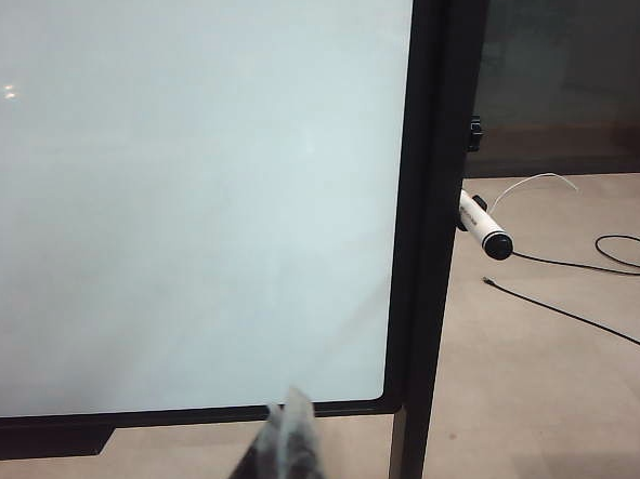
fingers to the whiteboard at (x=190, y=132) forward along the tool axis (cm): 21.1
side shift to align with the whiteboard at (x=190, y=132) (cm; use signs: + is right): -7.7
